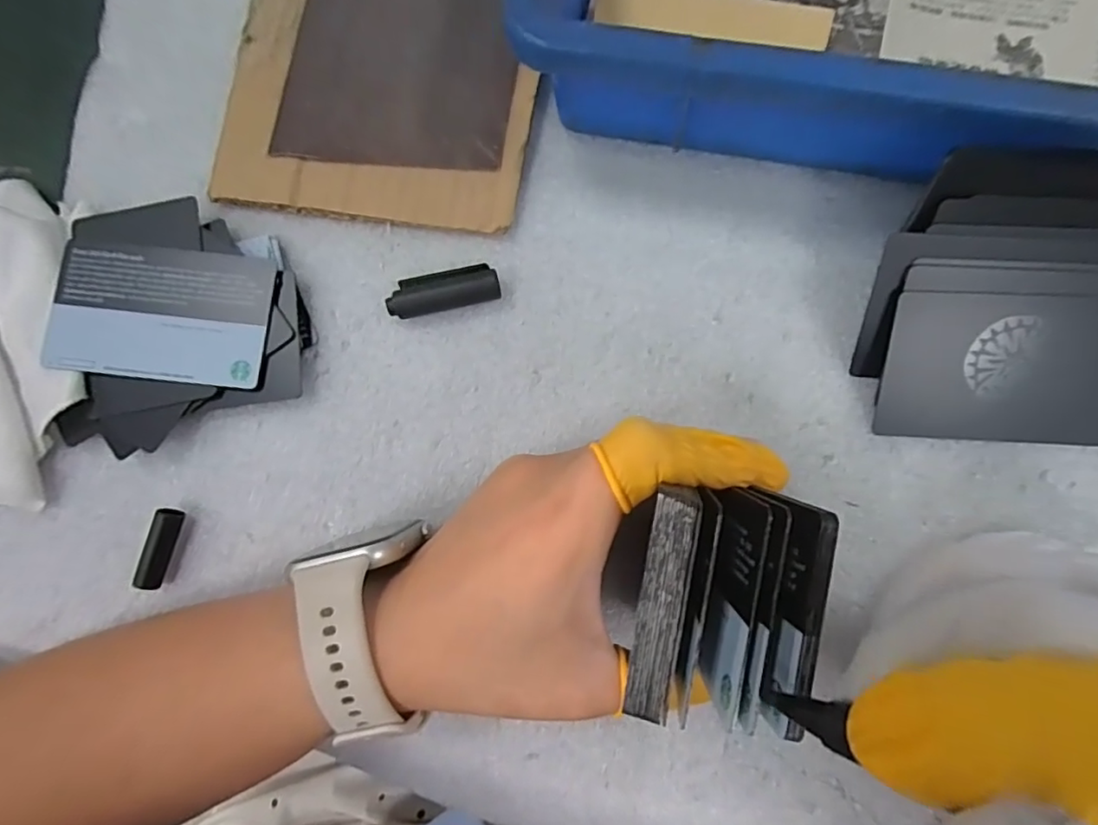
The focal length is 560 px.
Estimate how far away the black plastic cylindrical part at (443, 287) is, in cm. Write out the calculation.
Edges: (385, 303), (498, 279)
Real size ≈ 4.7 cm
Size in pixels = √((498 - 385)² + (303 - 279)²) = 116 px
Distance from the camera = focal length × real size / size in pixels = 560 × 4.7 / 116 = 22.7 cm
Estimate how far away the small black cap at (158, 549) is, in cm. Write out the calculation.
Edges: (172, 508), (144, 590)
Real size ≈ 3.4 cm
Size in pixels = √((172 - 144)² + (590 - 508)²) = 87 px
Distance from the camera = focal length × real size / size in pixels = 560 × 3.4 / 87 = 21.9 cm
